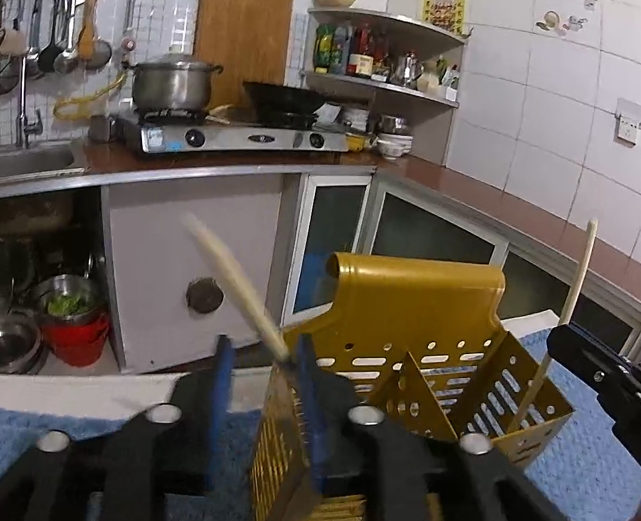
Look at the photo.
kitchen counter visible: Yep
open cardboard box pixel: Not visible
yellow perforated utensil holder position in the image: (435, 371)
